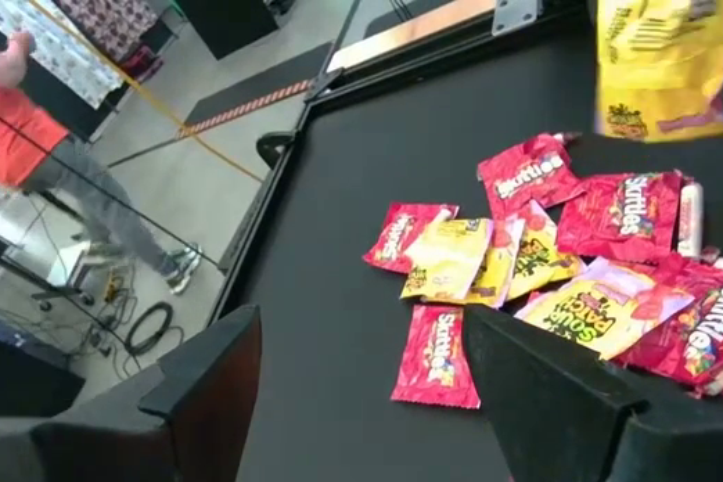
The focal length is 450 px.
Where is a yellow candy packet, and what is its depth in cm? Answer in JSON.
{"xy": [448, 251], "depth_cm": 37.9}
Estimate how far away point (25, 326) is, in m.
2.57
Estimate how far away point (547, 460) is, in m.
0.07
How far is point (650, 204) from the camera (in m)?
0.33
